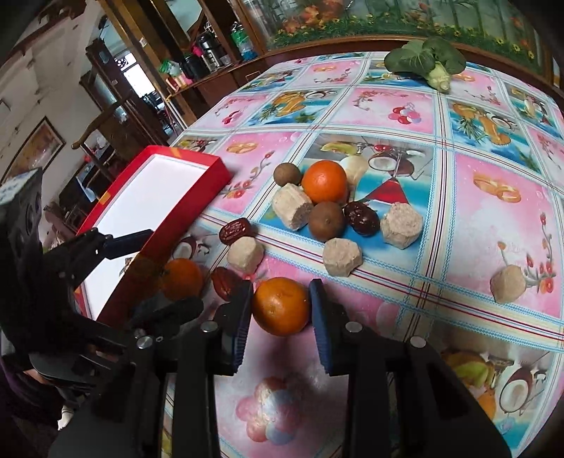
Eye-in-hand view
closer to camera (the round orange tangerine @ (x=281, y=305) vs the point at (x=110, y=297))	the round orange tangerine @ (x=281, y=305)
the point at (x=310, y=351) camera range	0.108m
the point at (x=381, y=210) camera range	0.142m
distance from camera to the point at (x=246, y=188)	0.211m
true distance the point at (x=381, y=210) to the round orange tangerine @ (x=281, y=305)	0.097m
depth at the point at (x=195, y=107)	1.768m
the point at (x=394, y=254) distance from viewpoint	0.121m
